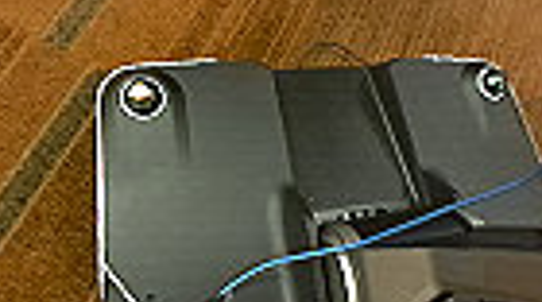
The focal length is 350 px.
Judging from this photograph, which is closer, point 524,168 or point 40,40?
point 524,168

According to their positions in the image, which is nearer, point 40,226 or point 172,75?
point 172,75

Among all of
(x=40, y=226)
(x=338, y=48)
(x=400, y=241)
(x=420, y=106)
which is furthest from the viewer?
(x=338, y=48)

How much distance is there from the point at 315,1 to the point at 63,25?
55.0 centimetres

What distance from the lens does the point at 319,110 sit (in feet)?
1.727

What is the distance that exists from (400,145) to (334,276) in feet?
0.855

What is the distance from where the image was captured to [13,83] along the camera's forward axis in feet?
2.213

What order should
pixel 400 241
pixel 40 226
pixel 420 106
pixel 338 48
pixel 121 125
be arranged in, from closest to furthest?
pixel 400 241 < pixel 121 125 < pixel 420 106 < pixel 40 226 < pixel 338 48

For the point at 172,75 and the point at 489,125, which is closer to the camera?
the point at 172,75

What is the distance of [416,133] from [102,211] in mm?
428

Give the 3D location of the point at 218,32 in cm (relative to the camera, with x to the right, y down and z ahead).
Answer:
(-11.5, -26.1, 78.9)

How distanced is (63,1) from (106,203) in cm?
53.6

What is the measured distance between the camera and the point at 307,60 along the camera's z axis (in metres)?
0.850

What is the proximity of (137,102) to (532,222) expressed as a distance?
0.587 m

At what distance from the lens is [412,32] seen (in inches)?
36.11

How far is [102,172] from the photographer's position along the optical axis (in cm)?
40.4

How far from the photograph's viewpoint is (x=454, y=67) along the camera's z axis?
1.869 ft

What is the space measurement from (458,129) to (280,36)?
0.459 m

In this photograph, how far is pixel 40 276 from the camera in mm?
619

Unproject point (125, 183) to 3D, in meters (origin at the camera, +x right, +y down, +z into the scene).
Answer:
(-0.165, 0.038, 0.407)

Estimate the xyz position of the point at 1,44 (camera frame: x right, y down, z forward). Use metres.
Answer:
(-0.508, -0.201, 0.686)

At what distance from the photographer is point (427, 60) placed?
1.845ft

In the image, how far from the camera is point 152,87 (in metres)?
0.438
